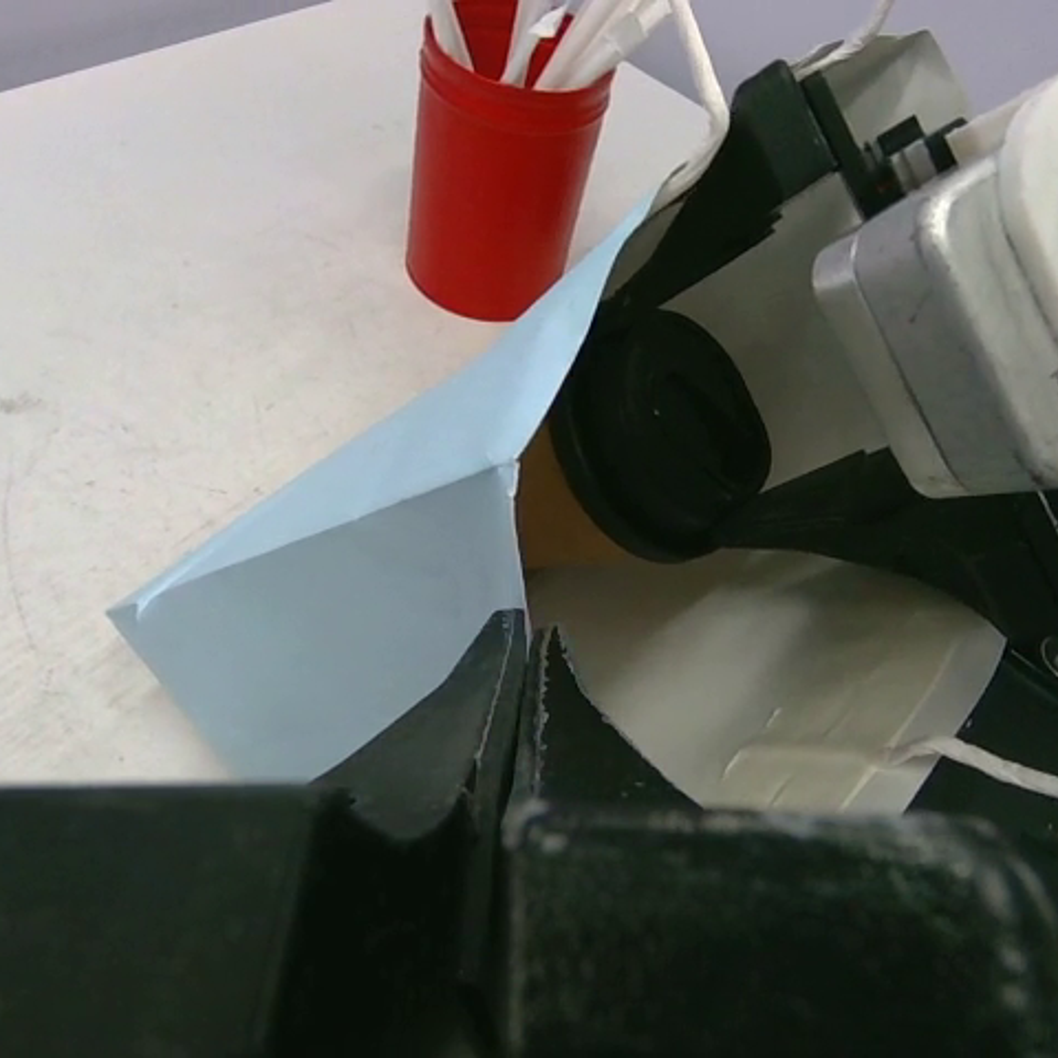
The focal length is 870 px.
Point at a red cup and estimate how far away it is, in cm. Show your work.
Location: (505, 153)
Opposite edges: (416, 154), (590, 167)
Apparent span = √((590 - 416)² + (167 - 154)²) = 174 px
Physical span ≈ 10.0 cm
Distance = focal length · physical span / apparent span = 870 · 10.0 / 174 = 50.0 cm
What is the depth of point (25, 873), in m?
0.031
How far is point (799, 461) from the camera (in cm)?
28.6
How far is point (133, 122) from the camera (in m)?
0.601
